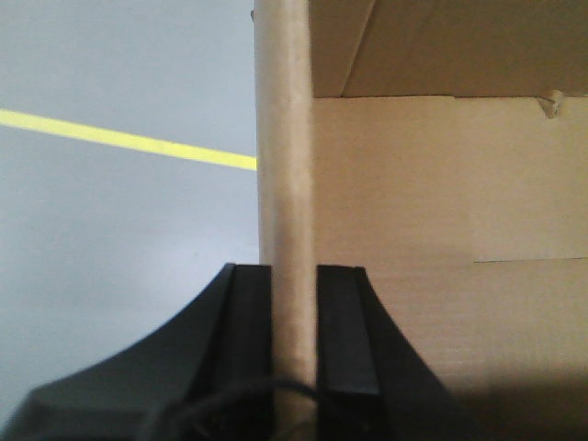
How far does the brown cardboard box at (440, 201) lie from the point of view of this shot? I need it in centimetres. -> Its depth is about 32.4 cm.
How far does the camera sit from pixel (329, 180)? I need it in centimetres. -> 31.8 cm, roughly.
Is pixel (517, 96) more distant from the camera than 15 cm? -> yes
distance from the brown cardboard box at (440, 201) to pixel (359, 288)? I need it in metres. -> Somewhere around 0.244 m.
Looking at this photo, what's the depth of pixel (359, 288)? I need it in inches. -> Estimated at 3.9 in.
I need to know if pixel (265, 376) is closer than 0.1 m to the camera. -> yes
